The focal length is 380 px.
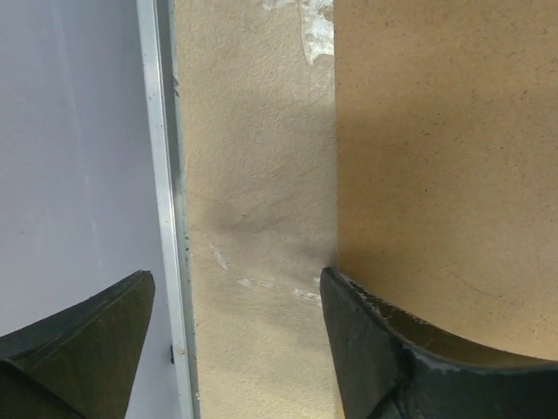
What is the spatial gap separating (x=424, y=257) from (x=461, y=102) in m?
0.053

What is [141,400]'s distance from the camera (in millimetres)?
236

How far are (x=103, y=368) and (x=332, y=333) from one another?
73mm

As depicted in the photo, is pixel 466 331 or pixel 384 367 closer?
pixel 384 367

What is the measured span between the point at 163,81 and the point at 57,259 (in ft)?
0.316

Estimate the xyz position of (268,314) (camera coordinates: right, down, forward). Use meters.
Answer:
(-0.005, 0.048, 0.170)

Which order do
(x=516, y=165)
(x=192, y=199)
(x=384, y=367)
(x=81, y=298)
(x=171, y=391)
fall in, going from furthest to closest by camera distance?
(x=171, y=391) → (x=81, y=298) → (x=192, y=199) → (x=516, y=165) → (x=384, y=367)

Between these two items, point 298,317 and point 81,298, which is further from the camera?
point 81,298

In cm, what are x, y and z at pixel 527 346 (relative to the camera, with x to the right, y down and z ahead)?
(8.7, 4.8, 13.4)

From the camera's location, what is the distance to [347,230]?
142 mm

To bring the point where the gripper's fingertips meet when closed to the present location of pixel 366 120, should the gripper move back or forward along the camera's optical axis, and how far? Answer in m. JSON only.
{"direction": "back", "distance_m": 0.022}

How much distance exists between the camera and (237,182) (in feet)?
0.495

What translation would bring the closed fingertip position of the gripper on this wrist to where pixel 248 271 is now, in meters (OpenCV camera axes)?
(0.003, 0.001, 0.018)

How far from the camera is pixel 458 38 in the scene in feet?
0.355

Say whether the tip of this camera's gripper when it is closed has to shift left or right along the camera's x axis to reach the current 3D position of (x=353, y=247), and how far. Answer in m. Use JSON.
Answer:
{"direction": "right", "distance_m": 0.044}

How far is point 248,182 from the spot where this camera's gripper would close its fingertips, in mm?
37

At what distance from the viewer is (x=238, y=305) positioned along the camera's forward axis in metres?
0.175

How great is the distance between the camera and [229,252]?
6.52 inches

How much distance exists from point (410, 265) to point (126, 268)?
0.155m

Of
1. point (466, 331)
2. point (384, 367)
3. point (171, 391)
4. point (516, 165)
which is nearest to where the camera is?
point (384, 367)

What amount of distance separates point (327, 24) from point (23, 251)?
0.149m

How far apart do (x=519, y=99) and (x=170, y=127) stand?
127 millimetres

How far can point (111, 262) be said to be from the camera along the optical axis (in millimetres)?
202

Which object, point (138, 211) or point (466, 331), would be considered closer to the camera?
point (466, 331)

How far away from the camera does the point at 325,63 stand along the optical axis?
12.3cm

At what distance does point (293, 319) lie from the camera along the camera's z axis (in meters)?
0.166

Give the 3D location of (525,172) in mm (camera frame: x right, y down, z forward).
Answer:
(73, -11, 115)
